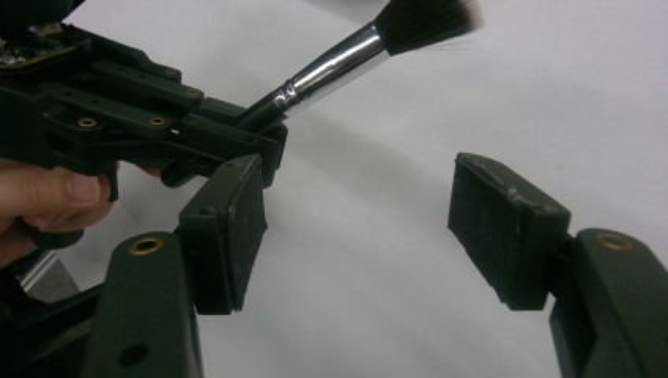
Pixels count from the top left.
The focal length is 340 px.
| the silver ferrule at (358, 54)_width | 13 millimetres |
